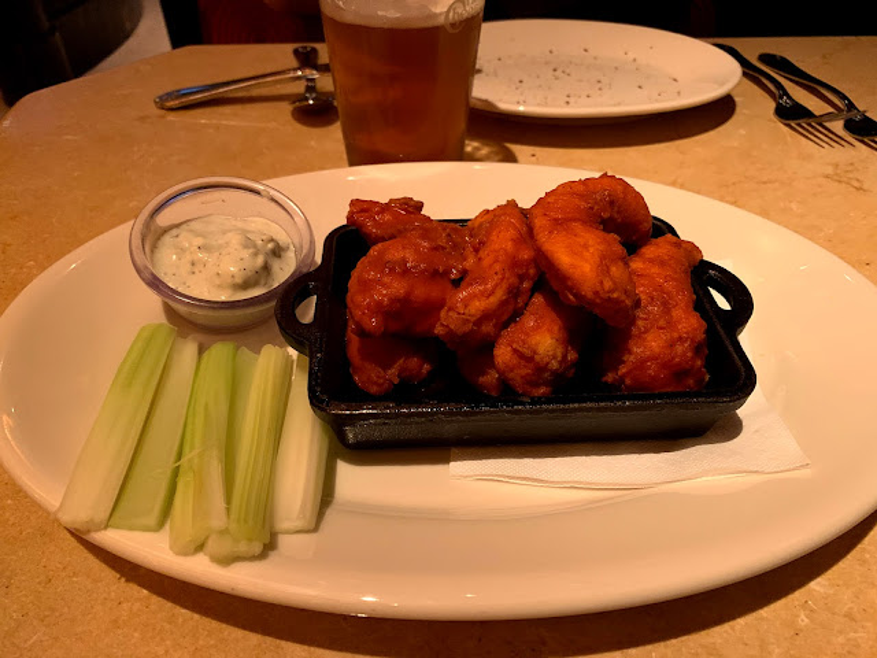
width of the celery stick at (204, 454) in scene:
1.5 cm.
distance from camera to the white paper napkin at (646, 458):
34.9 cm.
the white dinner plate at (595, 69) measured length:
18.4 cm.
the black cast iron skillet at (506, 411) depth (from camera):
32.9 cm.
the breaded chicken piece at (591, 243) vs the white dinner plate at (595, 69) closest:
The breaded chicken piece.
the black cast iron skillet at (506, 411) end-to-end length:
17.6 cm.
